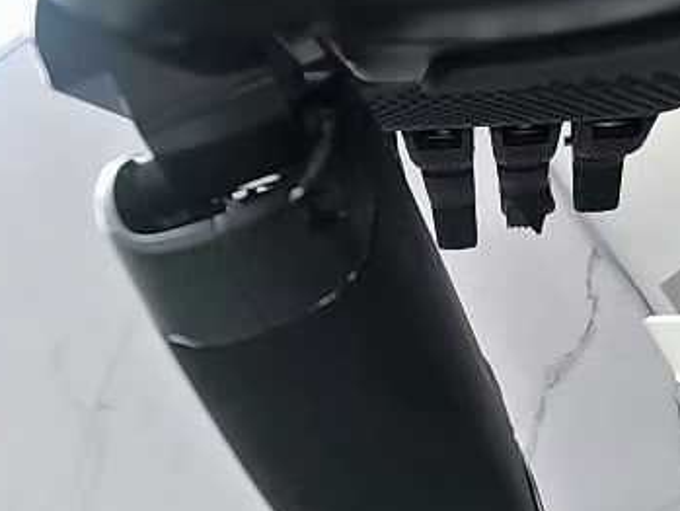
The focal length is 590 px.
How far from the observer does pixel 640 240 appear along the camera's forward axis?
17.98 inches

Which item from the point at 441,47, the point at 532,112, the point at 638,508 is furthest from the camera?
the point at 638,508

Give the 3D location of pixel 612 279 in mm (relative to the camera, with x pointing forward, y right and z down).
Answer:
(528, 259, 23)

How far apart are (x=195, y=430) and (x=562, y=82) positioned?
2.038ft

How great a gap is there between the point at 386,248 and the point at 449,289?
11 millimetres

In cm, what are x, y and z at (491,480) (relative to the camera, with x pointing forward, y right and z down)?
(6.9, 1.8, 2.8)

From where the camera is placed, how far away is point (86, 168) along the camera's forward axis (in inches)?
28.59

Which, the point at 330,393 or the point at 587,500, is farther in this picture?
the point at 587,500

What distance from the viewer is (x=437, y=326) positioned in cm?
6.5

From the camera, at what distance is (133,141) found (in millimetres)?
717

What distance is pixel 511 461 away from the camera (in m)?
0.071

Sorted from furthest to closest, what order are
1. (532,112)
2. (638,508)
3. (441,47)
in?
(638,508) > (532,112) > (441,47)

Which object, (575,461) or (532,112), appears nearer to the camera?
(532,112)

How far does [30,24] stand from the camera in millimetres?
790

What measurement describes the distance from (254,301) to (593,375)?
0.531 m

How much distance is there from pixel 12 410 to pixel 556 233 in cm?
60.0

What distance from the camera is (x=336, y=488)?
0.223 ft

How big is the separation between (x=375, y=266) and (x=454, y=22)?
0.025 m

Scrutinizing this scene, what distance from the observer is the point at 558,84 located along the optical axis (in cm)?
6.3

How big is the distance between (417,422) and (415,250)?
0.019 meters

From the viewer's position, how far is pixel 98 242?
70.1 centimetres

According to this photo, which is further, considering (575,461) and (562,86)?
(575,461)

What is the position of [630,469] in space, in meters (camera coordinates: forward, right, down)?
(0.494, 0.262, 0.195)
